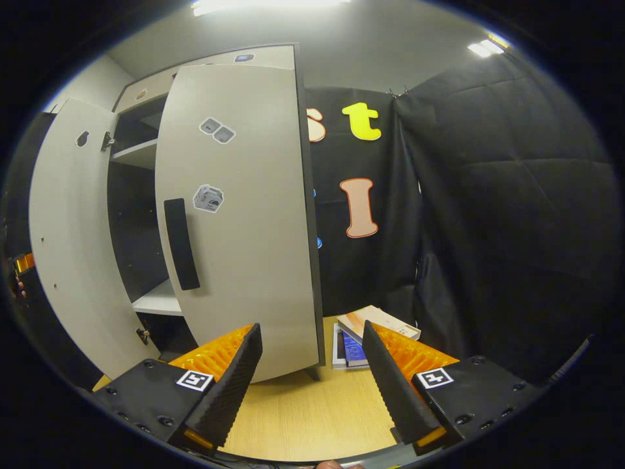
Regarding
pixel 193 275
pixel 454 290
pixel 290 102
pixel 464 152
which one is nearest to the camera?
pixel 193 275

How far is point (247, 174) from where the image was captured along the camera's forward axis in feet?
1.030

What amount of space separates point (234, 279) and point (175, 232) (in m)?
0.133

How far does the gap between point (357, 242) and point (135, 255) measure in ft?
2.911

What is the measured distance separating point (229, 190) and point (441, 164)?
895mm

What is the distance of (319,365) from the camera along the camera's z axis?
0.424 m

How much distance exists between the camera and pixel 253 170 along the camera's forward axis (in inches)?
12.49

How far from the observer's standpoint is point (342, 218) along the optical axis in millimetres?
916

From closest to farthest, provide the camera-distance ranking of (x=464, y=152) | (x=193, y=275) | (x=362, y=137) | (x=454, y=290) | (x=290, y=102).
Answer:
(x=193, y=275)
(x=290, y=102)
(x=464, y=152)
(x=454, y=290)
(x=362, y=137)

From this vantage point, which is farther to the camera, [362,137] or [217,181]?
[362,137]

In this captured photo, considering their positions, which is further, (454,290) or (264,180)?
(454,290)

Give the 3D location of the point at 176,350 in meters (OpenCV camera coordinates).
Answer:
(-0.410, 0.391, 0.426)

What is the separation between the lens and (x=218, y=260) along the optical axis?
1.024ft

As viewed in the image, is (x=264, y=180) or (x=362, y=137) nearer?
(x=264, y=180)

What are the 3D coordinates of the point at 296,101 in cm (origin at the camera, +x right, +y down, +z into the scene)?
(-3.0, -29.6, 32.9)

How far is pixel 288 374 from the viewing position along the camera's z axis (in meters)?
0.496

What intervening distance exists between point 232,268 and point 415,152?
1.065 metres

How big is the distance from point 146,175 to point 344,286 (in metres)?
0.971

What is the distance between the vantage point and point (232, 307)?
13.00 inches

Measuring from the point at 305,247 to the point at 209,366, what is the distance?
11.97 inches

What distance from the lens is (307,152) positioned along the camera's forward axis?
353 mm

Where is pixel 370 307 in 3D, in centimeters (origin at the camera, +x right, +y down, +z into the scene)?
(21.3, 29.9, 69.4)

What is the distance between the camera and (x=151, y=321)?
41.8cm
